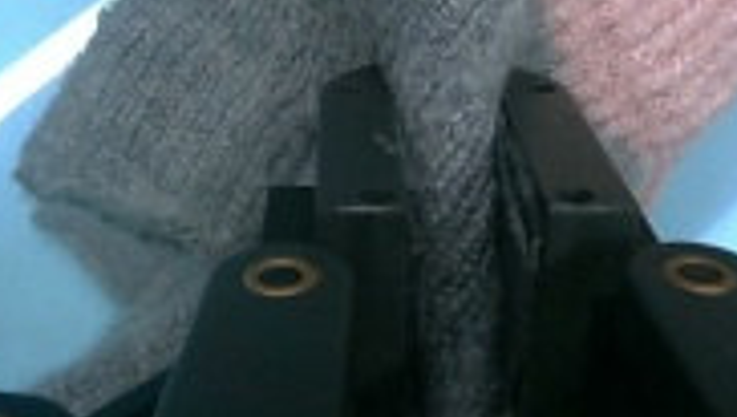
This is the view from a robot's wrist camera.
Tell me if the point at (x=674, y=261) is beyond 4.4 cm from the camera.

Yes.

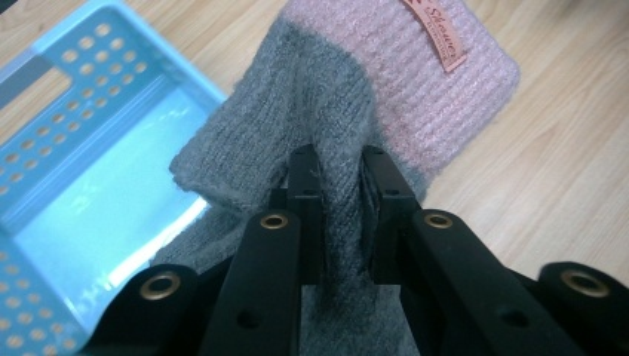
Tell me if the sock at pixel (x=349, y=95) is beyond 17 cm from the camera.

No.

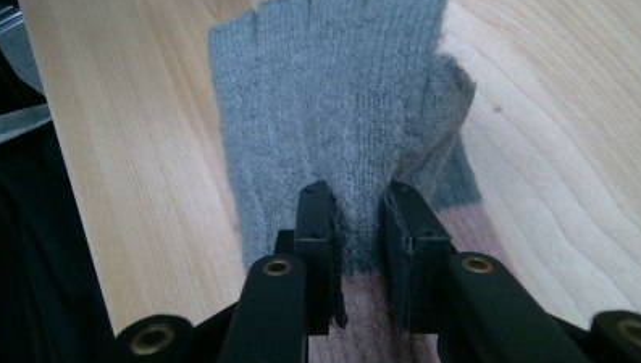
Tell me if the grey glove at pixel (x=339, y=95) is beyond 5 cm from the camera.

Yes.

